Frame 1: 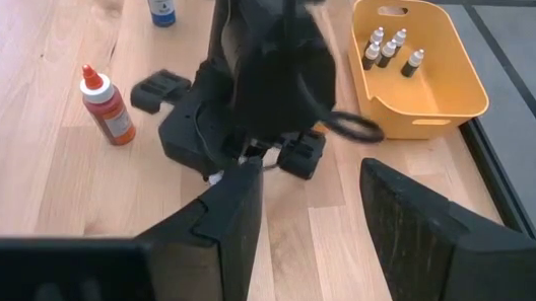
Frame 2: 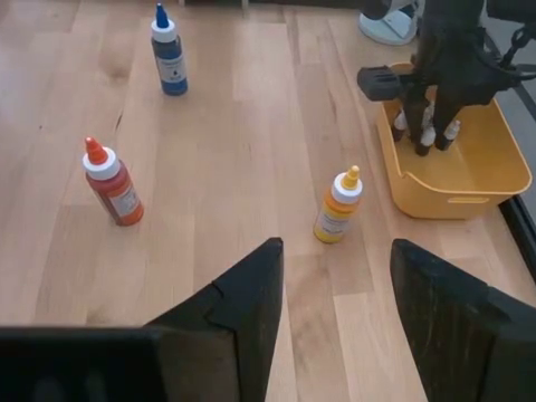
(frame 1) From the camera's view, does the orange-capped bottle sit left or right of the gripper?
left
